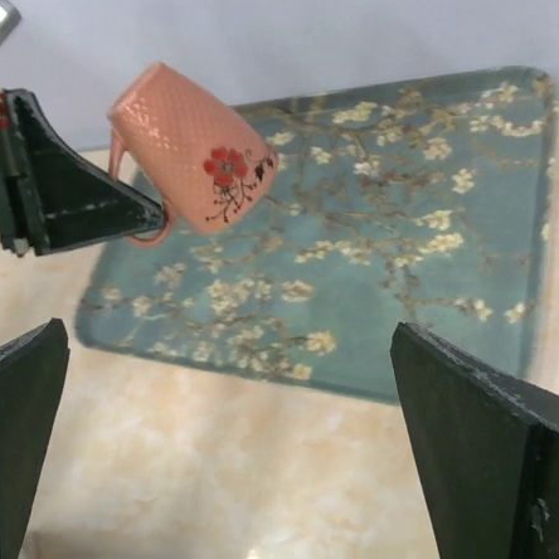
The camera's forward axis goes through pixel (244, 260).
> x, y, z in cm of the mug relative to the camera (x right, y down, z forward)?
(-2.5, -6.5, 35.0)
